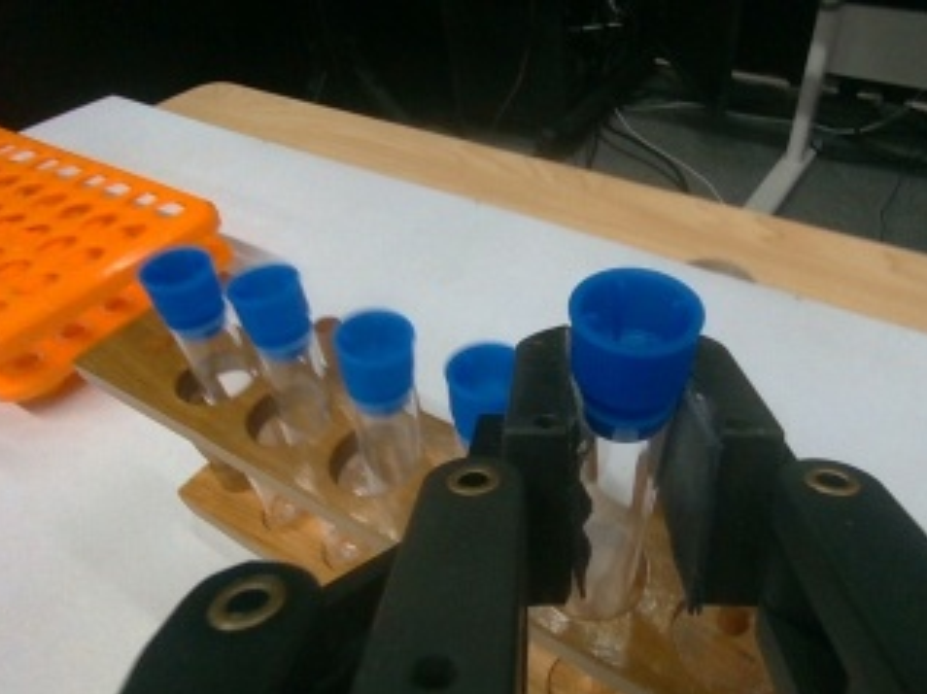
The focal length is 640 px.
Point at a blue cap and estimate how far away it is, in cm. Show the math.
Position in the image: (636, 313)
Endpoints: (636, 269), (636, 438)
Span in pixels = 438 − 269 = 169 px
Physical span ≈ 2.0 cm
Distance from the camera = focal length × physical span ÷ span in pixels = 640 × 2.0 ÷ 169 = 7.6 cm
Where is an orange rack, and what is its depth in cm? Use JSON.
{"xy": [53, 223], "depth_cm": 31.5}
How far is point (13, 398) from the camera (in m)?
0.27
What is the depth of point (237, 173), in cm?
44.1
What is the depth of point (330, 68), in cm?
152.7
